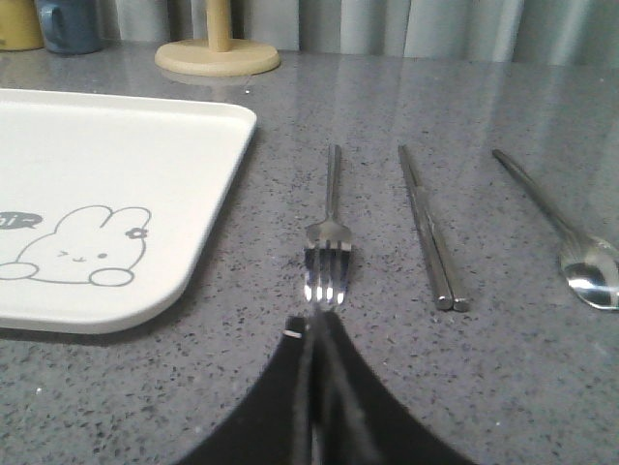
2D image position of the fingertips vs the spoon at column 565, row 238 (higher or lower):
lower
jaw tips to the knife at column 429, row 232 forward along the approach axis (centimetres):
15.3
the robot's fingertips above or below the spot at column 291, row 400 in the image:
above
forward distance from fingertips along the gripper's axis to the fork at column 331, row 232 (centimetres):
14.2
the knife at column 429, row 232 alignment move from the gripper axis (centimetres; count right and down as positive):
(+6.6, +3.0)
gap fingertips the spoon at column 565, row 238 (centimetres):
21.6
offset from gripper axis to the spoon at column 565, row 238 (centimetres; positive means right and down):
(+14.4, +3.5)
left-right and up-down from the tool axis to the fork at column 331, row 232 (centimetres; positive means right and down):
(+0.9, +2.6)
